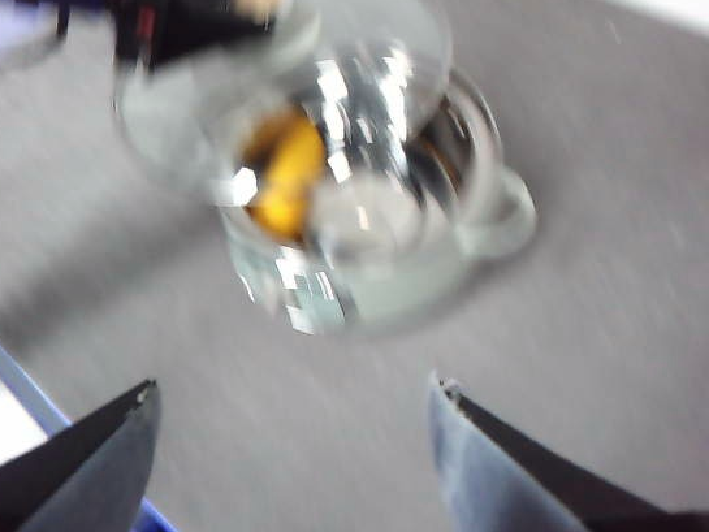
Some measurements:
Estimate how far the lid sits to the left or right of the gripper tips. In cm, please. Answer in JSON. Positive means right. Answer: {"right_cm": 4.2}
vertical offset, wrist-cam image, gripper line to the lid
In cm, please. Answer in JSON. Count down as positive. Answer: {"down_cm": -5.8}
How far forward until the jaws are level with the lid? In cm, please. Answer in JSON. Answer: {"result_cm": 41.5}
